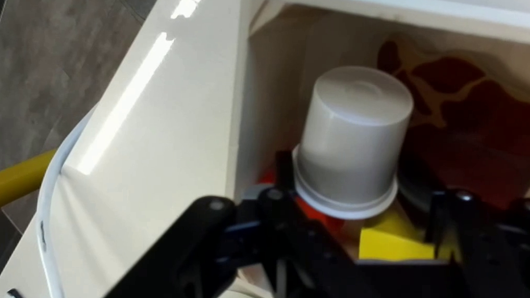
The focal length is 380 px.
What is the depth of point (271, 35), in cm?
14.5
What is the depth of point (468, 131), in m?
0.161
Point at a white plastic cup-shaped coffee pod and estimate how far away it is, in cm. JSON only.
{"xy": [361, 106], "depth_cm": 14.1}
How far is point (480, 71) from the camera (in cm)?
15.2
